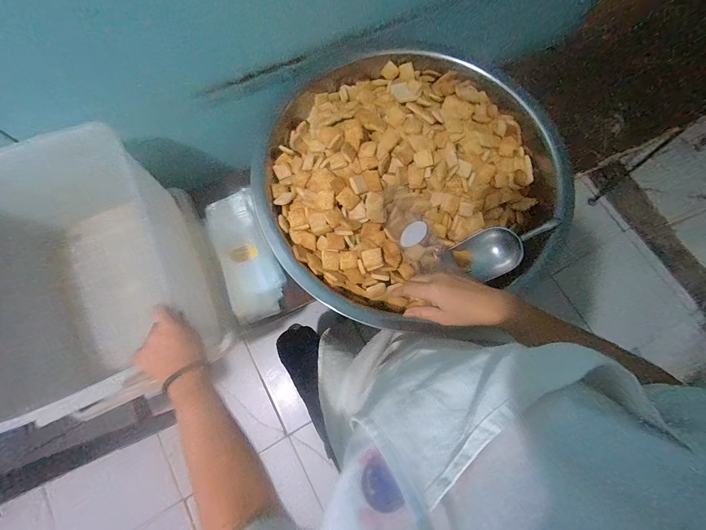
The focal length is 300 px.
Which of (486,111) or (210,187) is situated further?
(210,187)

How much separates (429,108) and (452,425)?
1.978 feet

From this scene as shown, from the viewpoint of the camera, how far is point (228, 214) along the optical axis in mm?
747

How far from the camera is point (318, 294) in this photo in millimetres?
552

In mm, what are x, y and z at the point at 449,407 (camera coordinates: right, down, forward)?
(86, 126, 267)

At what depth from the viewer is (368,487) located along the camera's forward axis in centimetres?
24.4

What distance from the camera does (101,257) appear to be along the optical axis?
2.241 feet

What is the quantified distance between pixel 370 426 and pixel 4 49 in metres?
0.95

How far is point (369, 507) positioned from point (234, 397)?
1.00 m

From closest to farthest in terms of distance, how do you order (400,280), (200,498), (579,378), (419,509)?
(419,509), (579,378), (200,498), (400,280)

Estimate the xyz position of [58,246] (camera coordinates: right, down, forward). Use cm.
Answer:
(-62.3, -3.9, 63.7)

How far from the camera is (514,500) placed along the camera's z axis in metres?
0.20

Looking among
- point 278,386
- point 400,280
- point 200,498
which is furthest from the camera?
point 278,386

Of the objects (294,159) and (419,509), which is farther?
(294,159)

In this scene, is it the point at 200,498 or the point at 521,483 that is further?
the point at 200,498

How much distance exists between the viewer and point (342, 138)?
0.57 meters

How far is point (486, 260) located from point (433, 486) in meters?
0.52

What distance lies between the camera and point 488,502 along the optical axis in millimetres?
199

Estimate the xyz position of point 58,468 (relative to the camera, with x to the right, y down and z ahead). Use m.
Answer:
(-0.508, 0.350, 0.519)

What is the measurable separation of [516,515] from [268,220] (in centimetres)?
53.1

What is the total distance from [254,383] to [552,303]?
3.254 ft

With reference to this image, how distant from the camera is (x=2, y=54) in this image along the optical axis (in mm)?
593

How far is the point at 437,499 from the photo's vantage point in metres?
0.20
